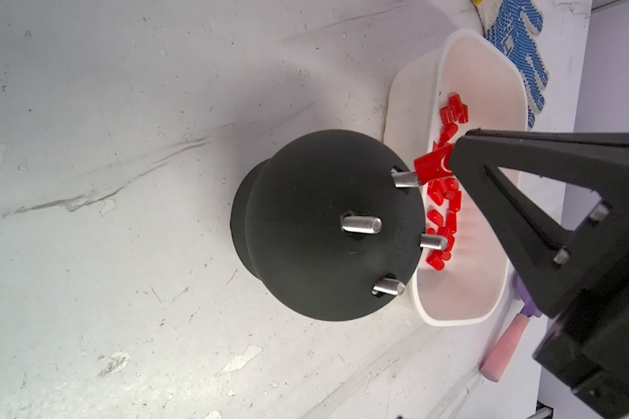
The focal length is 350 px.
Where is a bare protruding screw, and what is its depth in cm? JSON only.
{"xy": [368, 225], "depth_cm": 17.1}
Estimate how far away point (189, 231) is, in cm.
24.1
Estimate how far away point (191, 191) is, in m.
0.240
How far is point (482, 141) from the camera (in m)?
0.154
